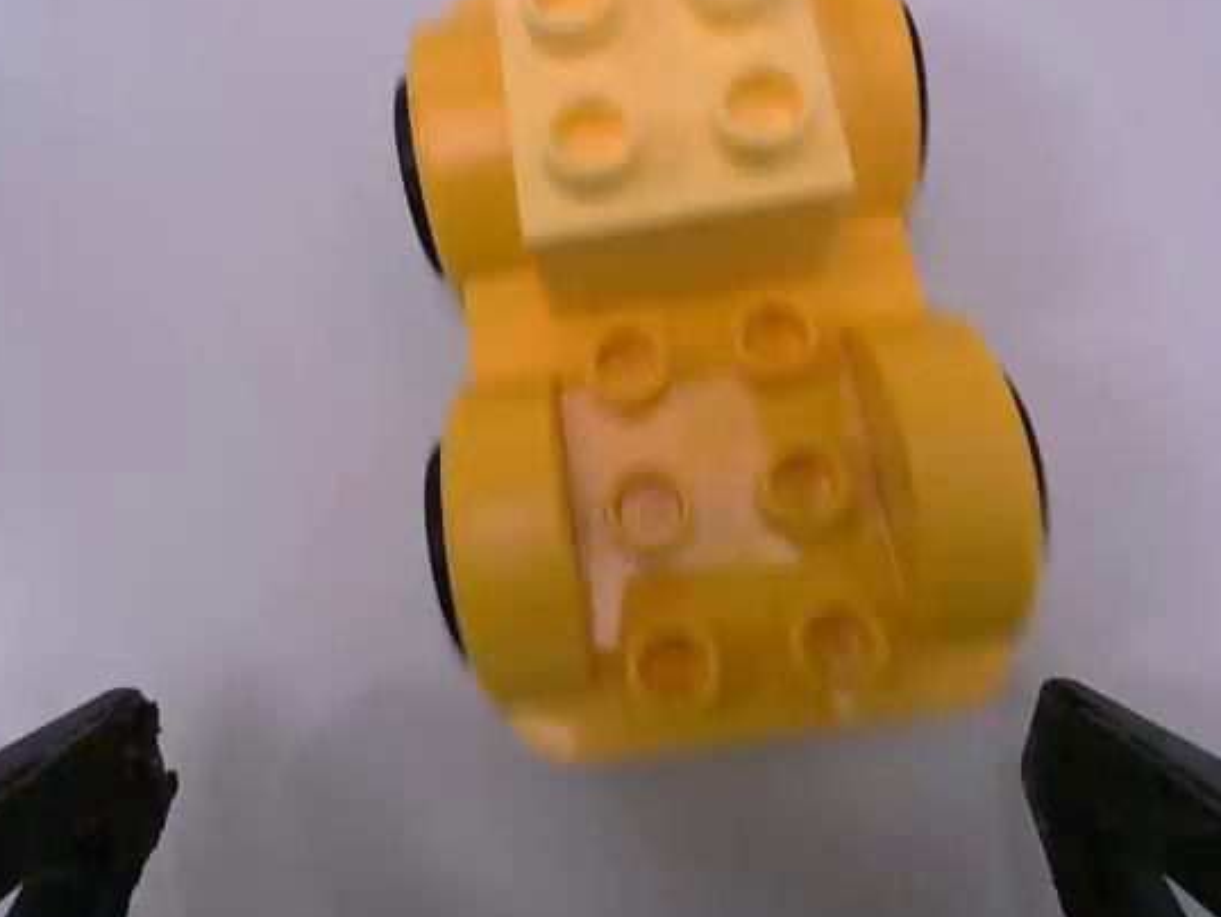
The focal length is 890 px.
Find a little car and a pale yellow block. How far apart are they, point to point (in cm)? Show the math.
Little car: pixel (693, 343), depth ≈ 9.7 cm
Pale yellow block: pixel (677, 105), depth ≈ 8.7 cm
Difference across the image ≈ 2.3 cm
Depth difference = 9.7 - 8.7 = 1.0 cm
Straight-line distance = √(difference across the image² + depth difference²) = √(2.3² + 1.0²) = 2.5 cm
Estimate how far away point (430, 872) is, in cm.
10.6
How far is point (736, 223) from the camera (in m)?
0.087
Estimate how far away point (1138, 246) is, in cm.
11.8
